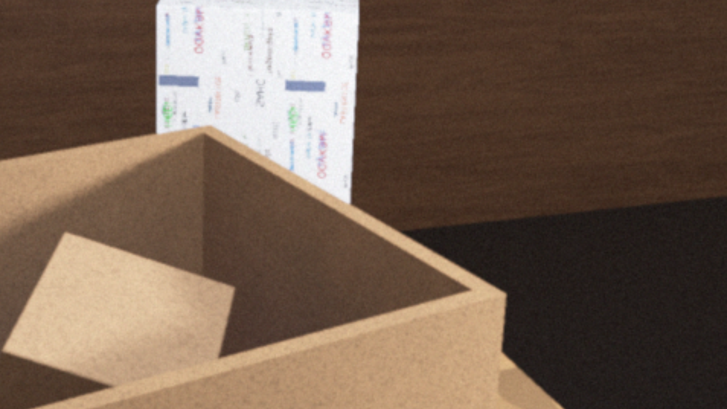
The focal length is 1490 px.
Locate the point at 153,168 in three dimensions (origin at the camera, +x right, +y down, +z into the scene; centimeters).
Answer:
(-13.6, -2.3, 95.6)

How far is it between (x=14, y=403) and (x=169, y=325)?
9.8 centimetres

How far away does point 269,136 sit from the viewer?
4.174 feet

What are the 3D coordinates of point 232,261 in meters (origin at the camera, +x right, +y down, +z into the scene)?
(-0.086, 0.037, 0.969)

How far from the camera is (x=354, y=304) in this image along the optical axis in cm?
85.8

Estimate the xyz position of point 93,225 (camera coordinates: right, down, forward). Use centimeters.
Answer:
(-17.2, 1.3, 94.4)

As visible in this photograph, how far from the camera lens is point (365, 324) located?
0.721 meters

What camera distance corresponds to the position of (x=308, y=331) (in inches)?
35.66

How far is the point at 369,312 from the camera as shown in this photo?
84.6cm

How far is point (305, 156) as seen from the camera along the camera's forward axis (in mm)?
1279

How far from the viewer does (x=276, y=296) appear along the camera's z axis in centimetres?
93.0

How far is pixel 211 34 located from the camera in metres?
1.238

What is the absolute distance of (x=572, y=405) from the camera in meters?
2.834
